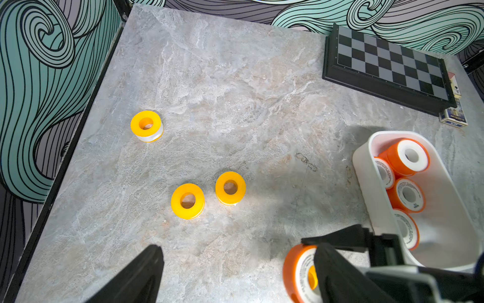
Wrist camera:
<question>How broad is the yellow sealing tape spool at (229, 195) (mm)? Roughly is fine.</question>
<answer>59</answer>
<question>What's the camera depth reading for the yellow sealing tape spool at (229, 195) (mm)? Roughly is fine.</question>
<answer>324</answer>
